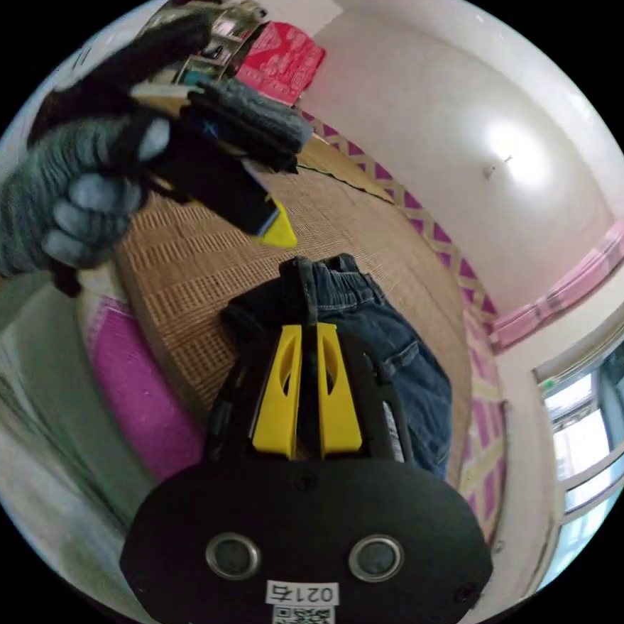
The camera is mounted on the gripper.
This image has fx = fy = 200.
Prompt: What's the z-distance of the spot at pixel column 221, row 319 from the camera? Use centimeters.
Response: It's roughly 23.9 centimeters from the lens.

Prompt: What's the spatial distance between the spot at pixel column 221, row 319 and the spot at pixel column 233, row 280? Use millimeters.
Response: roughly 68 millimeters

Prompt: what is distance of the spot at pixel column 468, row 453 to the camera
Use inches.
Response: That's 16.2 inches.

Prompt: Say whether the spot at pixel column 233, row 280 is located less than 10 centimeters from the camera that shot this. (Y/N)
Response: N

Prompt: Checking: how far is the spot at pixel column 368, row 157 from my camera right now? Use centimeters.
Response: 201.9 centimeters, roughly.

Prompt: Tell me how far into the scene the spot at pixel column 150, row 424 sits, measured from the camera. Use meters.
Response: Close to 0.144 meters.

